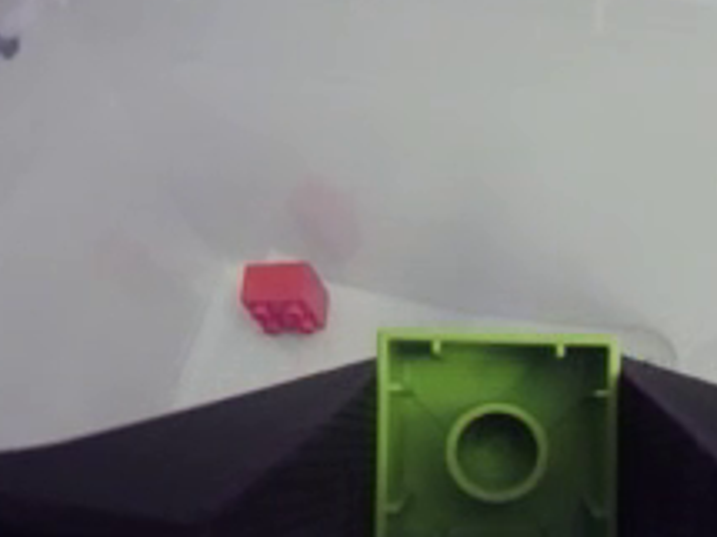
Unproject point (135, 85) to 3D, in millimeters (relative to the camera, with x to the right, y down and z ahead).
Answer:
(-94, -72, 299)

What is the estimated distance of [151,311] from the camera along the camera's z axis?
35.7 cm

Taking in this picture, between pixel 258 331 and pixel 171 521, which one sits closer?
pixel 171 521

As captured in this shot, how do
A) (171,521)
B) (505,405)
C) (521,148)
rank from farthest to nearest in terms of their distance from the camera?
(521,148) > (505,405) > (171,521)

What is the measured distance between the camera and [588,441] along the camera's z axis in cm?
9.6

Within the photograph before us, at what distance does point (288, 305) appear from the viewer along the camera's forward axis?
1.154ft

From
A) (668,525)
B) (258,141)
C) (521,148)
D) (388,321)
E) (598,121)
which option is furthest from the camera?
(388,321)

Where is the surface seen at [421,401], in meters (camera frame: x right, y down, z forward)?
(0.008, 0.018, 0.102)

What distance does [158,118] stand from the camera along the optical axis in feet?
1.024

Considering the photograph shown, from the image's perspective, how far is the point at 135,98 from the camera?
1.006 ft

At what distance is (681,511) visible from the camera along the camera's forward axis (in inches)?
2.52

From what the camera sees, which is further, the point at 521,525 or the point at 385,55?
the point at 385,55

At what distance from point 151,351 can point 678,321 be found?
0.243 m

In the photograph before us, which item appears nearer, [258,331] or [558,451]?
[558,451]

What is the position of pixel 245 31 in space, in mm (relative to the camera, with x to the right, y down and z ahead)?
(-41, -81, 254)

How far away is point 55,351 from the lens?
305mm

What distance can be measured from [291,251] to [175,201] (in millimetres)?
61

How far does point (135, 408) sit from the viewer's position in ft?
1.156

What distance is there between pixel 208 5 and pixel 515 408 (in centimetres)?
20.3

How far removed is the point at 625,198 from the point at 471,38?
0.080 metres

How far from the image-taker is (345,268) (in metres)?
0.359

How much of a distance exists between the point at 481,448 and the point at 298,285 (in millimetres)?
254

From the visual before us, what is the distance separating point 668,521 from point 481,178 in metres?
0.209
